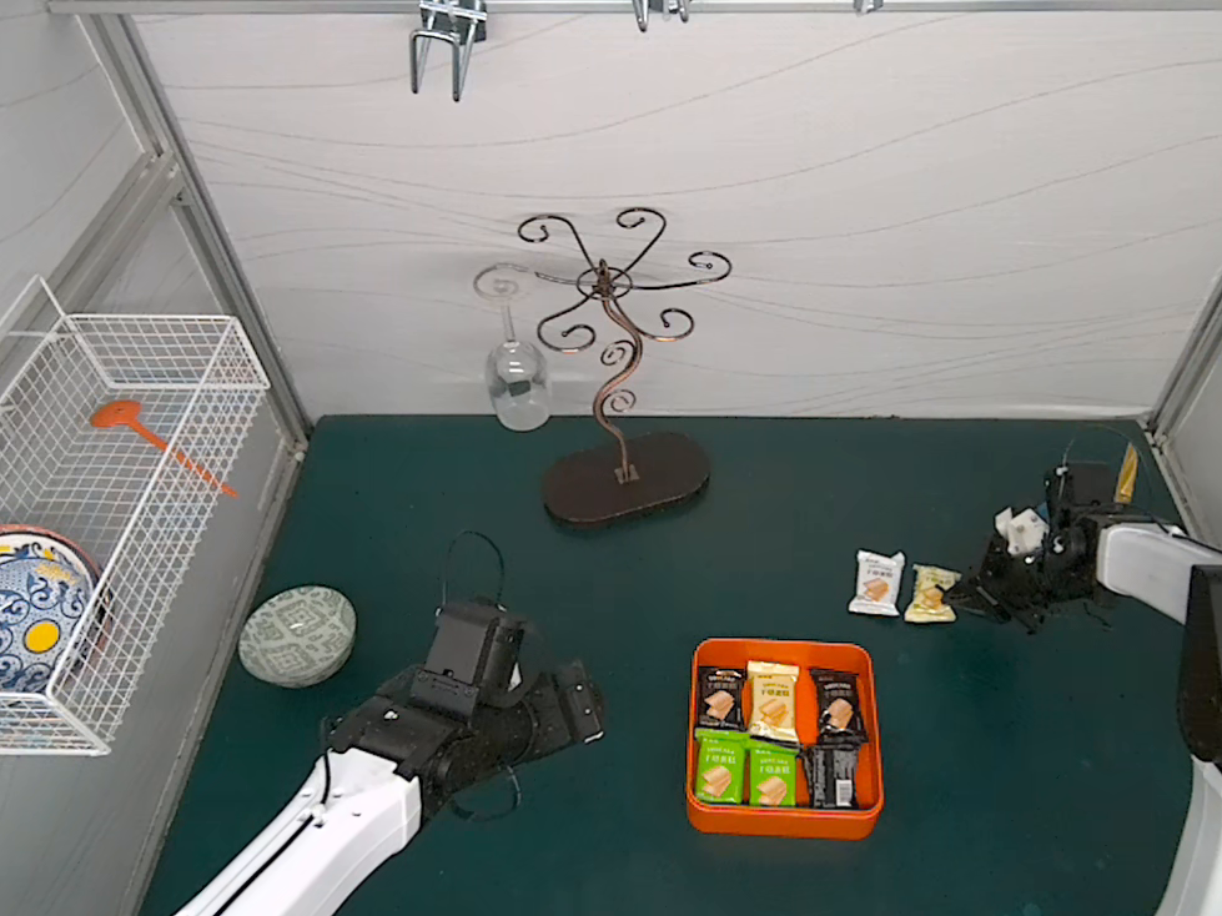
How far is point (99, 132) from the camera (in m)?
0.881
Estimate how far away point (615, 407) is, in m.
1.060
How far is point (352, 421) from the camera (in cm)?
125.2
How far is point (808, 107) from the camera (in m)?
0.939
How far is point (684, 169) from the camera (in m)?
0.989
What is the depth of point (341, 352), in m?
1.164
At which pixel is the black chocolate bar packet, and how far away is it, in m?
(833, 758), 0.899 m
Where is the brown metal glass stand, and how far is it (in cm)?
(663, 477), 116.8 cm
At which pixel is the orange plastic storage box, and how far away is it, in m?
(769, 821), 0.874 m
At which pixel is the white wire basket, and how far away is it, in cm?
(15, 570), 62.8 cm
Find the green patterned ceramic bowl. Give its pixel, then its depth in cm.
(292, 638), 100.1 cm
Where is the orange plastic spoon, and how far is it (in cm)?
(117, 412), 78.8 cm
